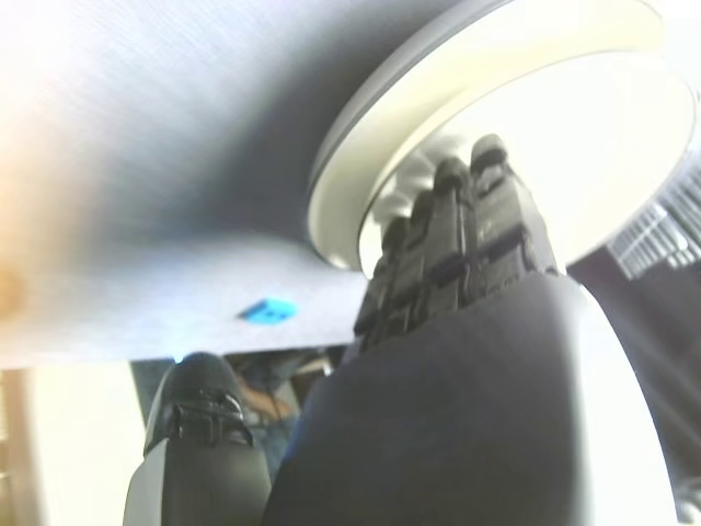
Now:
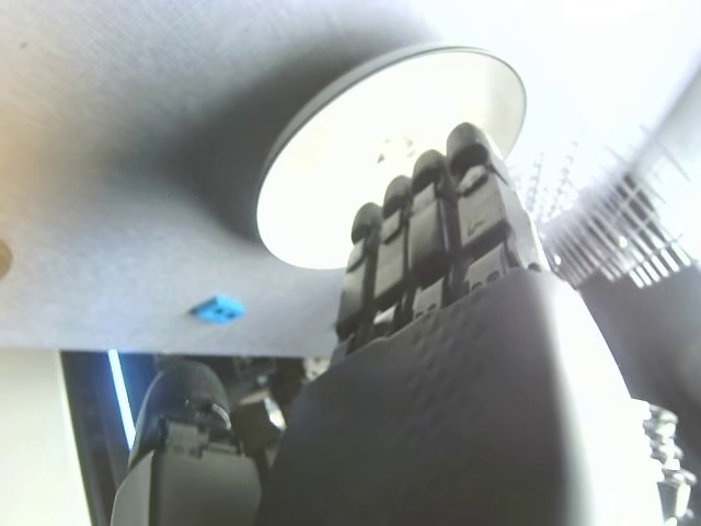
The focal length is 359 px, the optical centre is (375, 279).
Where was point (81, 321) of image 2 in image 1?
[124, 336]
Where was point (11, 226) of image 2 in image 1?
[11, 253]
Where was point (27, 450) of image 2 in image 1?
[101, 440]
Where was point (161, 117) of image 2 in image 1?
[163, 101]
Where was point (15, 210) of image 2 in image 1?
[10, 236]
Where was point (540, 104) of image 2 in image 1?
[675, 37]
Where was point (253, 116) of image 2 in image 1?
[289, 87]
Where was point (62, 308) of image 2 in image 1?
[100, 326]
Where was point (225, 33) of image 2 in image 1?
out of view
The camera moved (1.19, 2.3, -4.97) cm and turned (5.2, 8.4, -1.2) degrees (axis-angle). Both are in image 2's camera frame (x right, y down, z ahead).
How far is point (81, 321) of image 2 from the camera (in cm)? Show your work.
In image 1: (124, 336)
Lens distortion: small
With the camera's turn undone = (124, 336) rotated by (-5.2, -8.4, 1.2) degrees = (28, 373)
Parallax in x = 28 − 81 = -53 px
Pixels from centre = 28 − 375 = -347 px
Depth = (focal length × move right − pixels from centre × move ahead) / parallax = (359 × 1.19 − (-347) × (-4.97)) / (-53) = (427.21 − 1724.59) / (-53) = -1297.38 / (-53) = 24.5 cm
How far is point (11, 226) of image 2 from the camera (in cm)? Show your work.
In image 1: (11, 253)
Lens distortion: too large to triangulate
Depth by eye ≈ 16.2 cm
